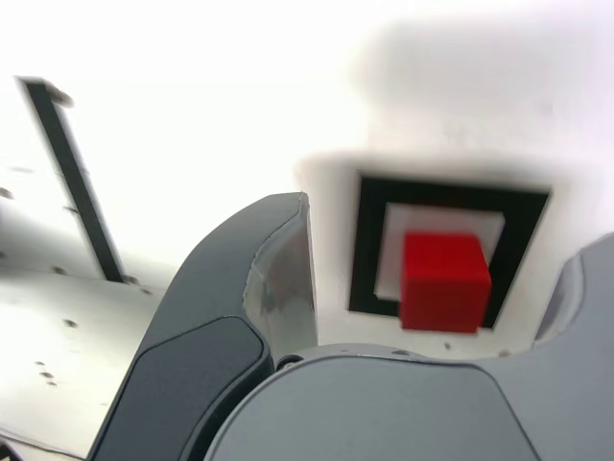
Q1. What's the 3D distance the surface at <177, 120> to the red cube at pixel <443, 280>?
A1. Approximately 16.3 centimeters.

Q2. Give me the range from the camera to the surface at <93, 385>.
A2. Approximately 39.3 centimeters.

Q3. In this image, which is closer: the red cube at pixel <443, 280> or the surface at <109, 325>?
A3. The red cube at pixel <443, 280>.

